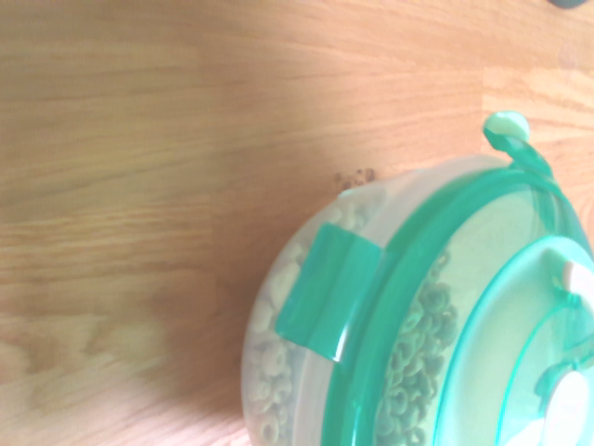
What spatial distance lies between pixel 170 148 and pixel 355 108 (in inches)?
4.21

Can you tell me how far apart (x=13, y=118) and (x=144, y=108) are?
44 mm

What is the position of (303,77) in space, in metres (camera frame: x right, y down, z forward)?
(0.002, -0.064, 0.259)

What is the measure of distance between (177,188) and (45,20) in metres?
0.071

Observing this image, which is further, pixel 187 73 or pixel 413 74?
pixel 413 74

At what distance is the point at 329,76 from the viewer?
27.0cm

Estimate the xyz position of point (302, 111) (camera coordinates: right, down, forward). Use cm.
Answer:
(0.2, -4.9, 26.0)

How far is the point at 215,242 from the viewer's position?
23.1cm

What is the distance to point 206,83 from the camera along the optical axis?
0.221 m

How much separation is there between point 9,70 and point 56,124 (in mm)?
21

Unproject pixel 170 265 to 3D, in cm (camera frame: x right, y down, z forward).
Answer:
(-5.0, 1.8, 21.9)

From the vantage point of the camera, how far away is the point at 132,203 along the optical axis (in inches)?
8.08

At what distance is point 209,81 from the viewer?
221 mm

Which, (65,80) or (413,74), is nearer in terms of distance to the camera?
(65,80)

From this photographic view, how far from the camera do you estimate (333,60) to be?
10.63 inches

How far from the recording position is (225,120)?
0.751 ft

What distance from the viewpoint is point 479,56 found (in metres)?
0.351

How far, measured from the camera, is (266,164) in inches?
9.64

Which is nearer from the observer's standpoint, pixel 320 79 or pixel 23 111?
pixel 23 111

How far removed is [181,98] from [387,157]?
123mm

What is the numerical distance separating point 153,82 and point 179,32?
2.2 centimetres
